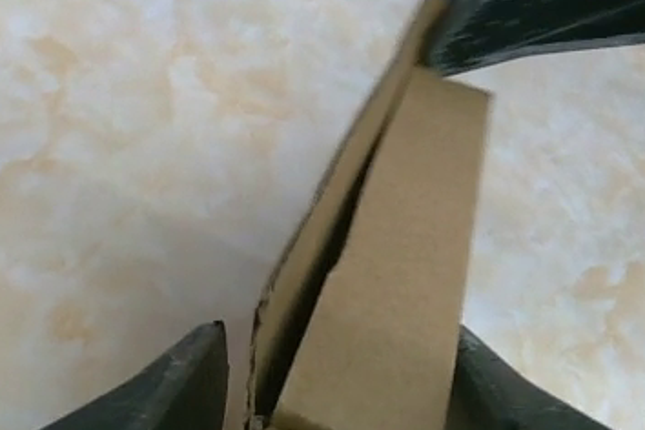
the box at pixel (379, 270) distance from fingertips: 3 centimetres
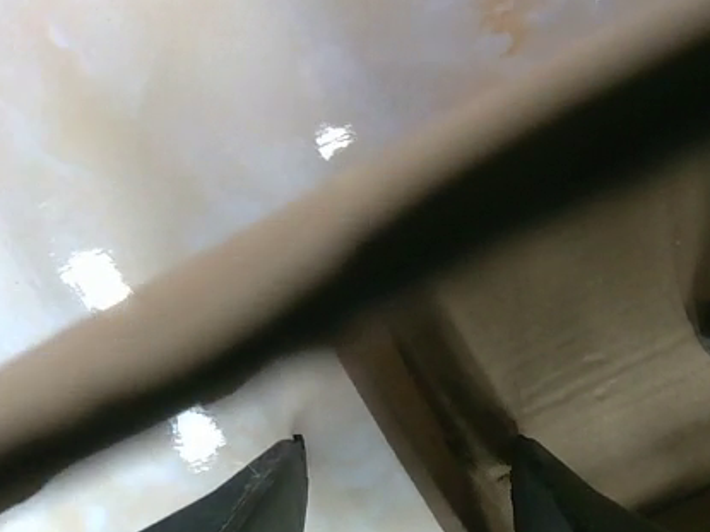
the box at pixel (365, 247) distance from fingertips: 5 centimetres
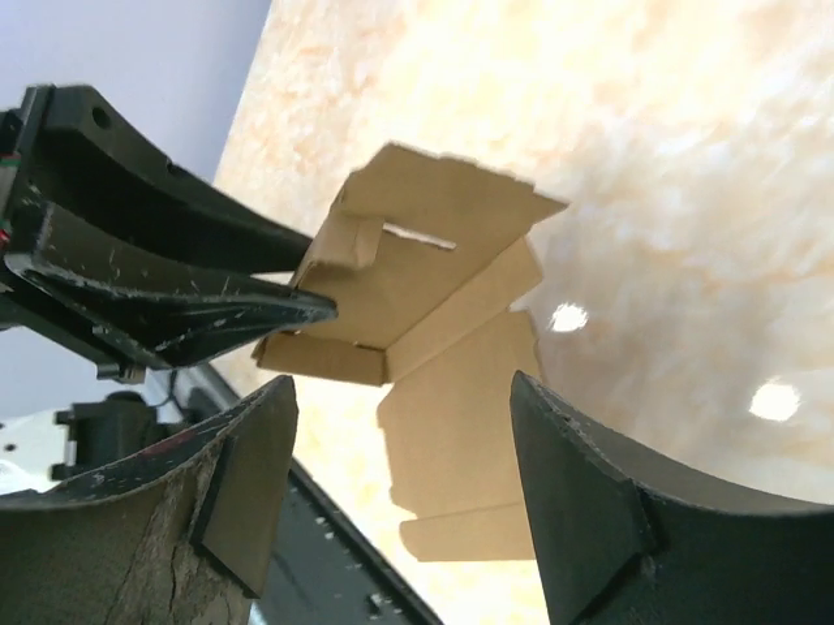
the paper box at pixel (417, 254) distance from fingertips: 9 centimetres
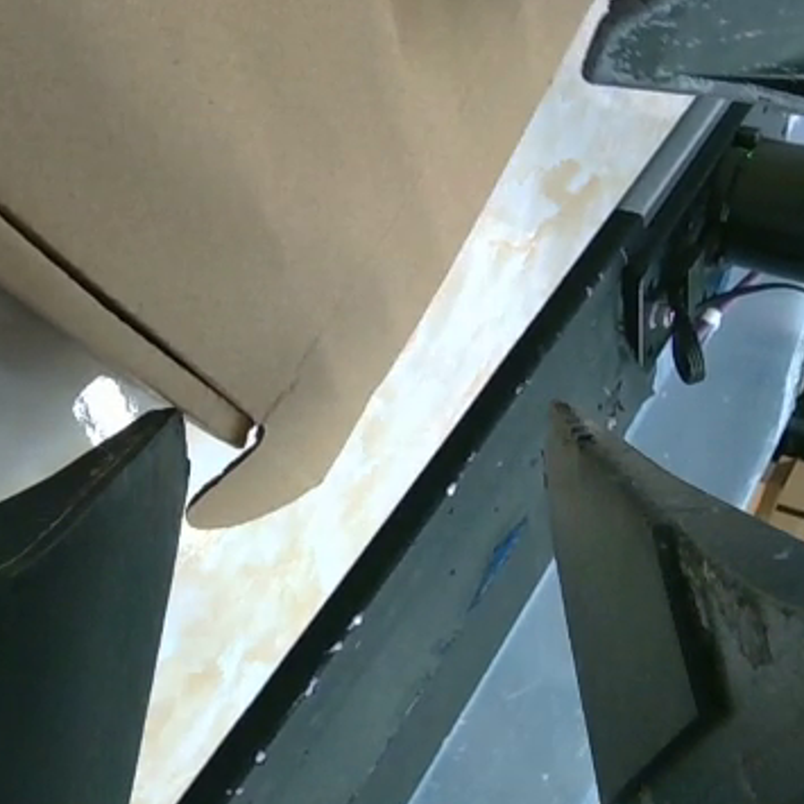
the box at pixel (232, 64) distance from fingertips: 6 centimetres
